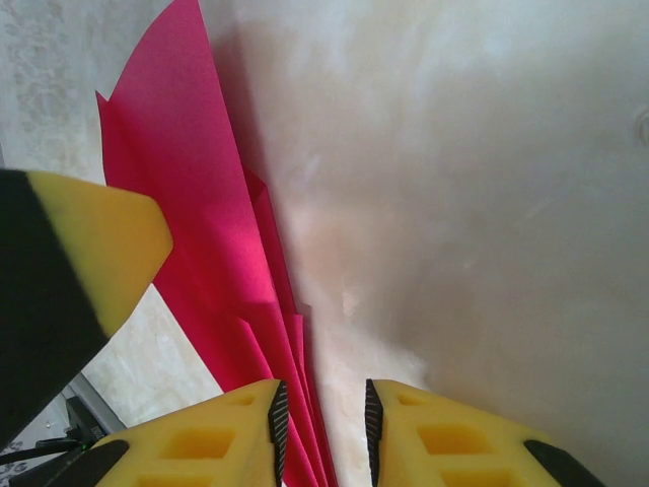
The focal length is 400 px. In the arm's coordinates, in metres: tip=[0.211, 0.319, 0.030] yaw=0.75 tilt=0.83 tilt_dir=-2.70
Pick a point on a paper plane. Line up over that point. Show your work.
Paper plane: at (204, 183)
Going straight down, the gripper lands at: (381, 367)
Gap right in the image ≈ -0.063 m
Gap up in the image ≈ 0.047 m
Image right, in the arm's axes = (cos(yaw), sin(yaw)) = (cos(0.75), sin(0.75)) = (0.732, 0.682)
Image up, in the arm's axes = (-sin(yaw), cos(yaw)) = (-0.682, 0.732)
Move = gap right × image right + gap up × image up = -0.063 × (0.732, 0.682) + 0.047 × (-0.682, 0.732) = (-0.078, -0.009) m
Target = tip + move = (0.211, 0.319) + (-0.078, -0.009) = (0.133, 0.310) m
Distance to move = √((-0.078)² + (-0.009)²) = 0.079 m
Lined up before the move (within 0.02 m)? 0.079 ≥ 0.02, so no
